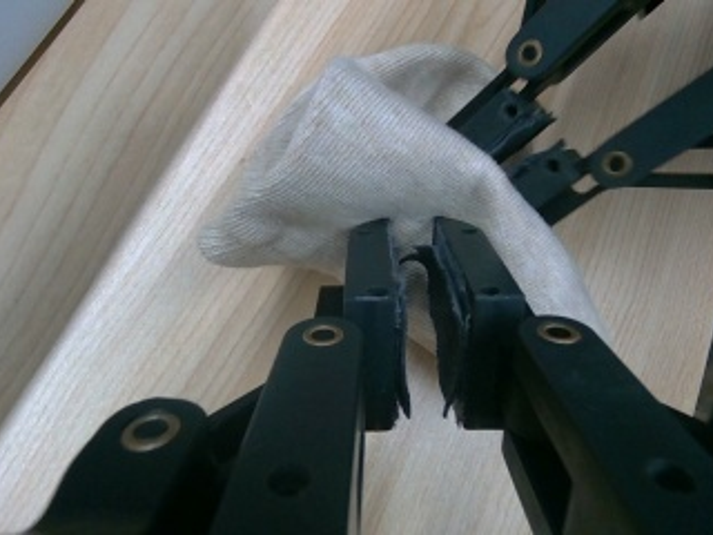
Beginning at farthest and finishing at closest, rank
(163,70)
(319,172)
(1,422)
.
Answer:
1. (163,70)
2. (1,422)
3. (319,172)

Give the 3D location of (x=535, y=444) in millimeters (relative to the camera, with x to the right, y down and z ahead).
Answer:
(27, 26, 70)

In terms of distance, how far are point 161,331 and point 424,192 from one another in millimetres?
79

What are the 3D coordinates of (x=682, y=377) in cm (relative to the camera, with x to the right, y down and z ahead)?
(10.6, 3.6, 15.0)

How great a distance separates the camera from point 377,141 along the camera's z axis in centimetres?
8.4

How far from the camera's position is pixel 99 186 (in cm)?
13.1

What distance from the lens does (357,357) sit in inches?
2.67

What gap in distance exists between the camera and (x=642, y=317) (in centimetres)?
15.2

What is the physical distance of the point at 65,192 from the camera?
0.422 feet

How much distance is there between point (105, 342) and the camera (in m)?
0.123

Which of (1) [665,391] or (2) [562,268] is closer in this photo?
(2) [562,268]

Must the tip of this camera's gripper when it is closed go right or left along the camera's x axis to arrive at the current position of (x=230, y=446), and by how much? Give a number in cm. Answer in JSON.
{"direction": "left", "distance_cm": 3.2}

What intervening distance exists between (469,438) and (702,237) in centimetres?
11.0

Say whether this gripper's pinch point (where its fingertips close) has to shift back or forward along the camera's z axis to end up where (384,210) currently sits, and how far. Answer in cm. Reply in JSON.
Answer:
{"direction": "back", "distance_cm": 2.0}

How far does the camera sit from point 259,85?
14.4 cm

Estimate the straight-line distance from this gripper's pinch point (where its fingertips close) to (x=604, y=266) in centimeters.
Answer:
7.8

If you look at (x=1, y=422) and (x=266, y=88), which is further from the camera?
(x=266, y=88)

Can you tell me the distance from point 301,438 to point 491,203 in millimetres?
55

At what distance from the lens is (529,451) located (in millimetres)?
71

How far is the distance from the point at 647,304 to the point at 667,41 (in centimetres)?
10.3

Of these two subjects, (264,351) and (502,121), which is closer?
(502,121)

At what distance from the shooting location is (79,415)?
4.70 inches

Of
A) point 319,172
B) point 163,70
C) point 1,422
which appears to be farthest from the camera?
point 163,70

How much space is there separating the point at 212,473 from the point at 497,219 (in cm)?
6.3

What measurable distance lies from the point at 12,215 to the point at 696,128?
155mm

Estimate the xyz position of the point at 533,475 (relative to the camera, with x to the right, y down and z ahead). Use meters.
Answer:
(0.026, 0.030, 0.068)

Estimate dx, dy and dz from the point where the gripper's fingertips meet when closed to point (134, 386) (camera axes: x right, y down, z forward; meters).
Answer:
(-0.070, 0.028, 0.012)
